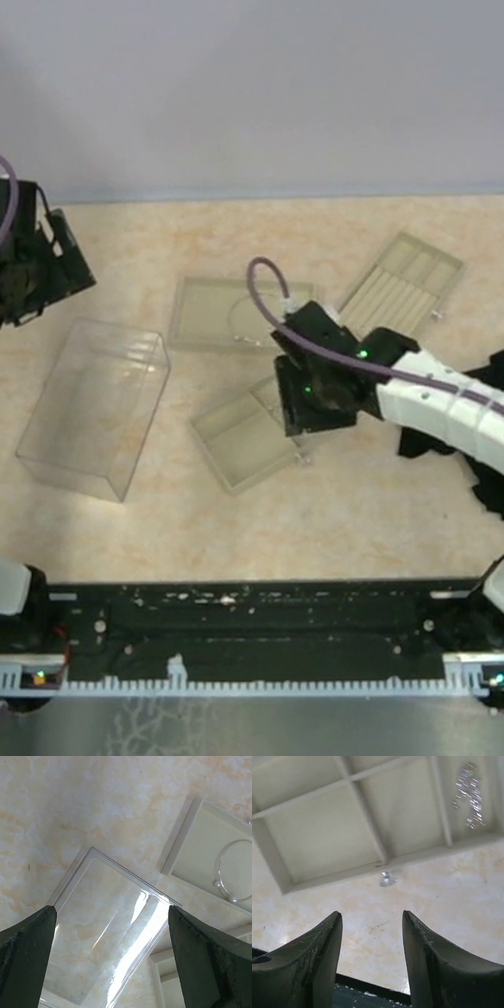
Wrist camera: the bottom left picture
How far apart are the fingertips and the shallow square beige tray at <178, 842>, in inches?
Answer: 10.2in
